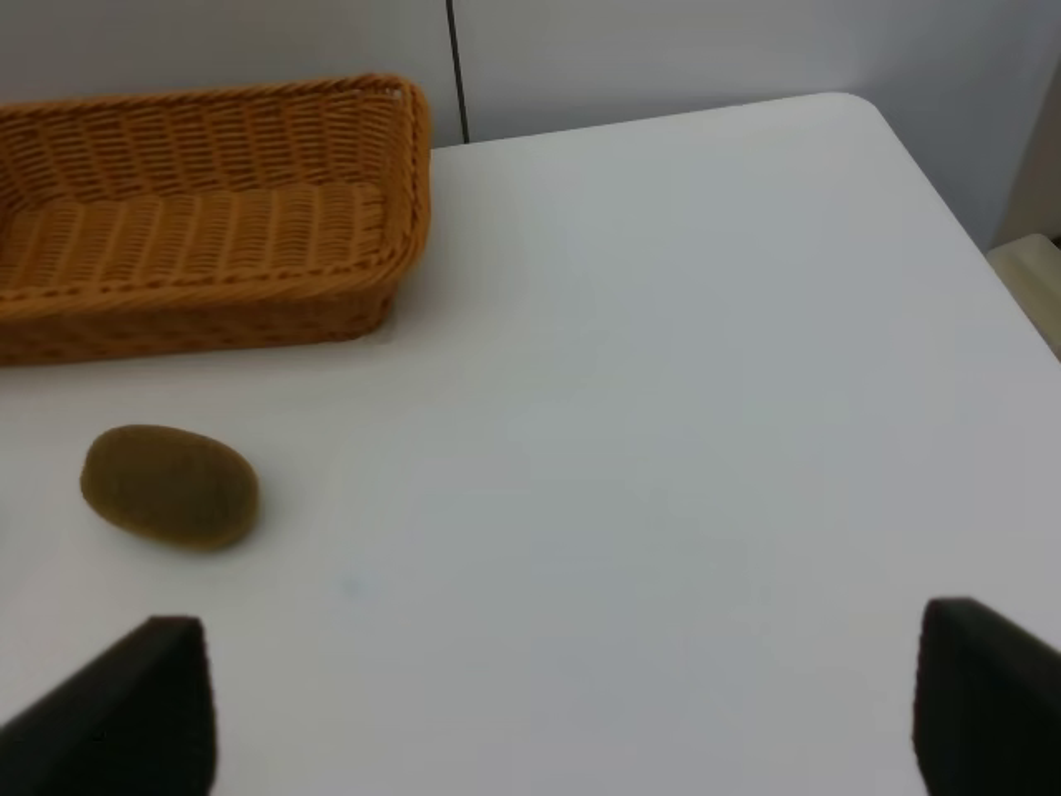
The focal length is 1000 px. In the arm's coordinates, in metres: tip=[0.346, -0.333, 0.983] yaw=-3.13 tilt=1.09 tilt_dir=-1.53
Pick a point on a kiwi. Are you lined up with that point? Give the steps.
Kiwi: at (178, 488)
Where the gripper would land if lowered straight down: below the image
Error right in the image ≈ -0.166 m
Error up in the image ≈ 0.196 m
Image right, in the arm's axes = (cos(yaw), sin(yaw)) = (cos(-3.13), sin(-3.13)) = (-1.000, -0.012)
Image up, in the arm's axes = (-sin(yaw), cos(yaw)) = (0.012, -1.000)
Move = error right * image right + error up * image up = -0.166 * (-1.000, -0.012) + 0.196 * (0.012, -1.000) = (0.168, -0.194) m
New position = tip + move = (0.346, -0.333) + (0.168, -0.194) = (0.514, -0.527) m
Distance to move = sqrt(0.168^2 + (-0.194)^2) = 0.257 m
Lined up (within 0.02 m)? 0.257 >= 0.02, so no
